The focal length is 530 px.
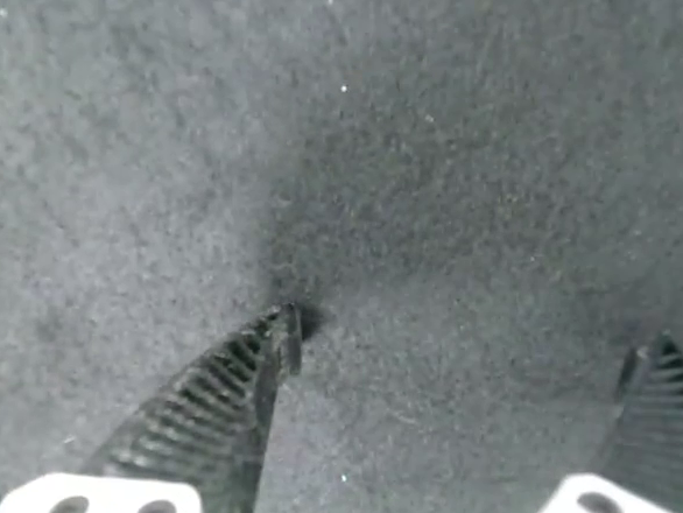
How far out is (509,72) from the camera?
98 millimetres

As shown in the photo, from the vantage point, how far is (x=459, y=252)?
11.1cm

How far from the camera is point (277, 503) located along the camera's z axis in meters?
0.13

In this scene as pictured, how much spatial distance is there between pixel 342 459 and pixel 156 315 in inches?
2.22

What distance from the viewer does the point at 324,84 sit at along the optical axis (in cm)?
10.0

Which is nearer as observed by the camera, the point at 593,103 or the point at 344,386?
the point at 593,103

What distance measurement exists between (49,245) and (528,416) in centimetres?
11.4

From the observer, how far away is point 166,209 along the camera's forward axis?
0.11m

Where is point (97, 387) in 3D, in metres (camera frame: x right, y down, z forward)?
(-0.058, 0.031, 0.125)

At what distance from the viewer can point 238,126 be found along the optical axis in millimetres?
104

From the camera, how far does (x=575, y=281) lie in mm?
113

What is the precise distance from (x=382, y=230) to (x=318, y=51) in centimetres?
3.7

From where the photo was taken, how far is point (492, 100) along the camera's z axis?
10.0 centimetres

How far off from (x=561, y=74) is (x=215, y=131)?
0.07 metres

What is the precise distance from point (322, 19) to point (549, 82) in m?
0.04

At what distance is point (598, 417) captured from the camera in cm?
12.4

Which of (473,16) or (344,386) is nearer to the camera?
(473,16)

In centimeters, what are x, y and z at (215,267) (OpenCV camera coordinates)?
(-2.7, 0.2, 11.4)

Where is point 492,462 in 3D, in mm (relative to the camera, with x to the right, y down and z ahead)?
(36, 49, 128)

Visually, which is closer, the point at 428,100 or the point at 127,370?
the point at 428,100
